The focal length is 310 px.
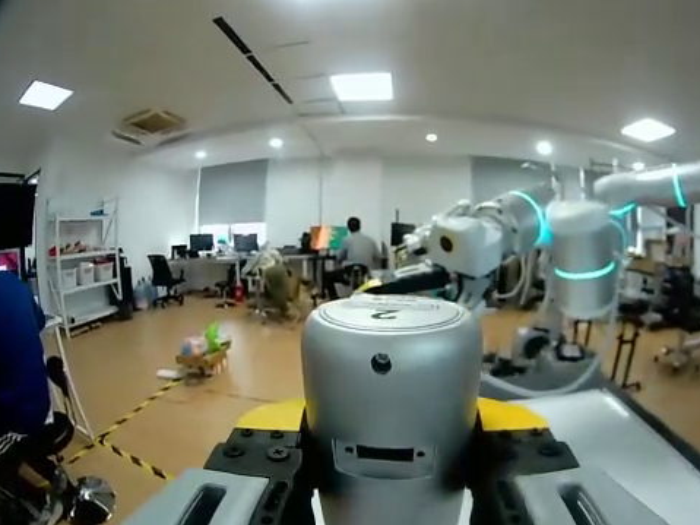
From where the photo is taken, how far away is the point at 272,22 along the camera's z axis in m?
1.71

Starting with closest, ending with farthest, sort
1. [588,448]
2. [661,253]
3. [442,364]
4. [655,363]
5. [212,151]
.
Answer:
1. [442,364]
2. [588,448]
3. [655,363]
4. [661,253]
5. [212,151]

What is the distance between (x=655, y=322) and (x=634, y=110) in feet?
8.87

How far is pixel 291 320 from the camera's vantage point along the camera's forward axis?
3.86m

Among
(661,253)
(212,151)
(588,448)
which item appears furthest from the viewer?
(212,151)

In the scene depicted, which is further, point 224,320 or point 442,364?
point 224,320

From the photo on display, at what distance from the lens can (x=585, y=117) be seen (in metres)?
2.66

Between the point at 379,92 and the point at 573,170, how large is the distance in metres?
3.77

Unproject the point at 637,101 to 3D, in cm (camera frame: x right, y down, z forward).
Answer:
(289.2, -175.6, 181.8)

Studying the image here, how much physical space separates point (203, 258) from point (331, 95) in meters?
3.45

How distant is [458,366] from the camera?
69 millimetres

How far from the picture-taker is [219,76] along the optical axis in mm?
2436

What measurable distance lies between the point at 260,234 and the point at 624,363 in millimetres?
5261

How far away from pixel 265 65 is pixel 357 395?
3.02 m

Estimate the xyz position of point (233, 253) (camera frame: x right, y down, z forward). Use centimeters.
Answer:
(-204.6, -15.6, 513.5)

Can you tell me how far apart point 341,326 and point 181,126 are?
460.5 cm

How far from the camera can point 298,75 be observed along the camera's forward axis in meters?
2.60

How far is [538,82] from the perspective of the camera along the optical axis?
222.8cm

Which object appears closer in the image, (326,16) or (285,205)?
(326,16)

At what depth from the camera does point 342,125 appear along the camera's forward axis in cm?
384.6

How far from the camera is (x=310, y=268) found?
189.43 inches

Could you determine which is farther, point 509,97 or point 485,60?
point 509,97

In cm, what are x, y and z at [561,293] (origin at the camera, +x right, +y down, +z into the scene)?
(31.9, 4.7, 38.9)
